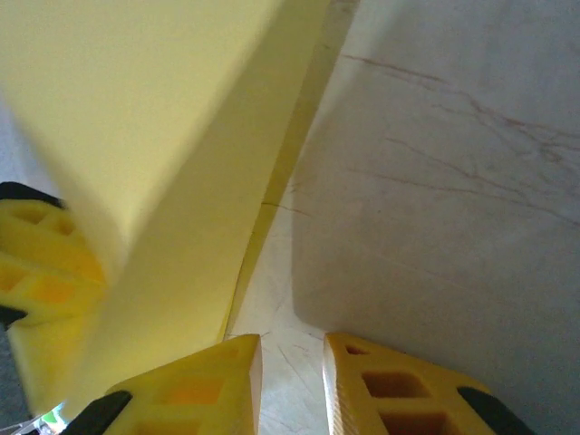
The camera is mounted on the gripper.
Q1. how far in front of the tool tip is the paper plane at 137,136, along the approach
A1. Approx. 1.9 in.

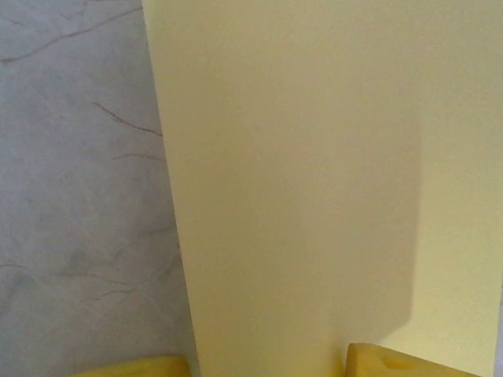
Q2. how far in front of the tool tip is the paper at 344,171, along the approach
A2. Approx. 0.6 in.

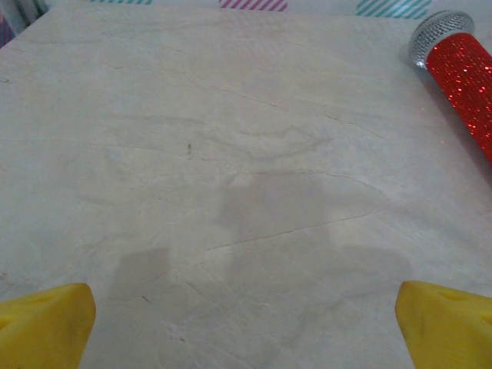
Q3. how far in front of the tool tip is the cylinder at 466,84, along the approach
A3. Approx. 6.5 in.

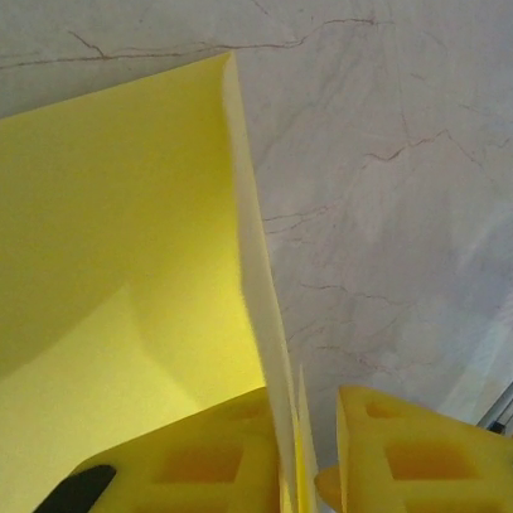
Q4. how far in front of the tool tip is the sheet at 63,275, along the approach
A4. Approx. 0.6 in.

